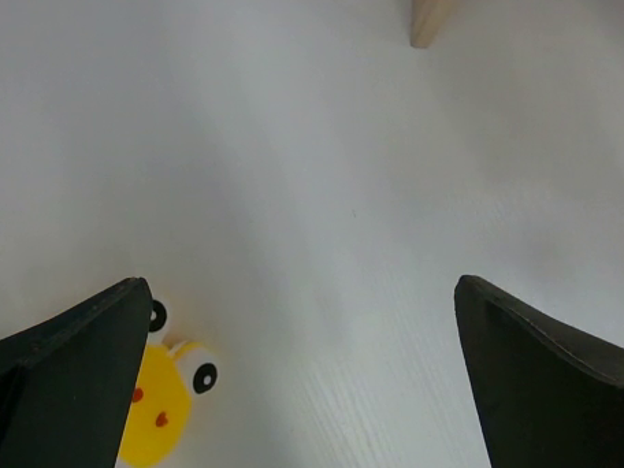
What's the spatial distance between point (x=390, y=219) and point (x=240, y=459)?
A) 2.0 in
B) 8.8 in
C) 4.2 in

B)

What distance is point (x=240, y=459) from the camera at?
A) 51.1 in
B) 28.8 in
C) 16.3 in
D) 9.2 in

C)

From where this photo was taken, how far away is point (x=404, y=281)?
A) 11.9 in
B) 8.2 in
C) 17.2 in
D) 5.7 in

C)

